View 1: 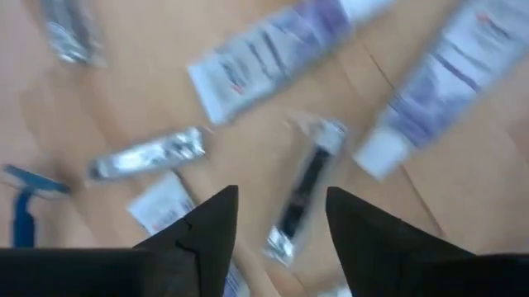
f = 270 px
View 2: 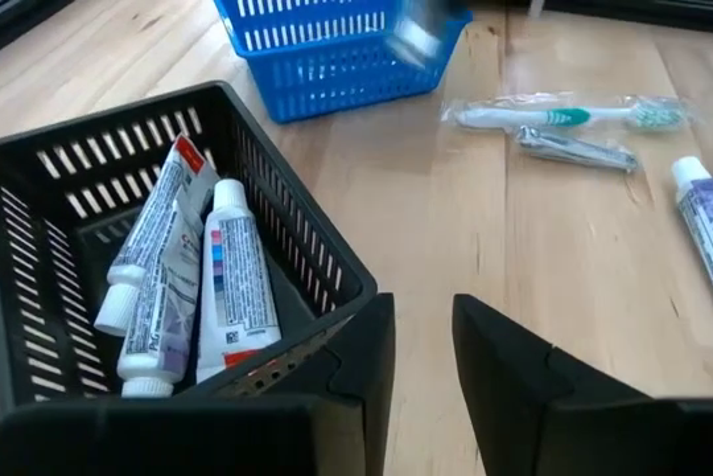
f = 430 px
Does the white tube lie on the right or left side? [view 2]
Left
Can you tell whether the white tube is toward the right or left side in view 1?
Right
